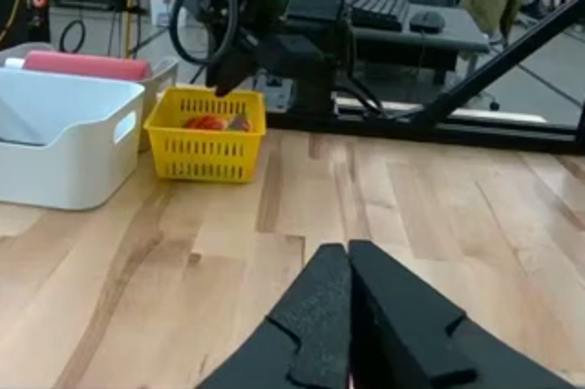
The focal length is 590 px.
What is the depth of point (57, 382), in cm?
32.2
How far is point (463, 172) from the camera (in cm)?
66.4
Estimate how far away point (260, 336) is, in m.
0.07
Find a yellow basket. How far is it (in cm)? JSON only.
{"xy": [212, 156], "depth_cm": 56.7}
